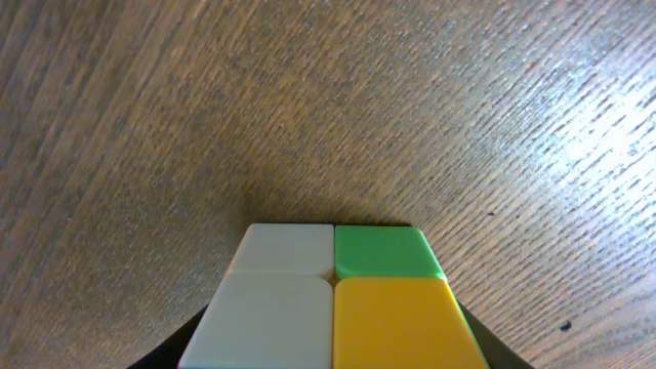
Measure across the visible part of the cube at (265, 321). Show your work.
True span ≈ 2.4 cm
Edge pixels: (201, 321), (331, 321)
Span in pixels = 331 − 201 = 130 px
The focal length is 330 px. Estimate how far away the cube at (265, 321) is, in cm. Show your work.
Distance = focal length × true span / span in pixels = 330 × 2.4 / 130 = 6.1 cm
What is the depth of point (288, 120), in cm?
8.7
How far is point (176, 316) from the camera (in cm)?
11.0
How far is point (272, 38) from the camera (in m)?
0.080
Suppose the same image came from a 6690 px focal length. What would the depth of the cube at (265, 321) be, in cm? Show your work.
Distance = focal length × true span / span in pixels = 6690 × 2.4 / 130 = 123.5 cm
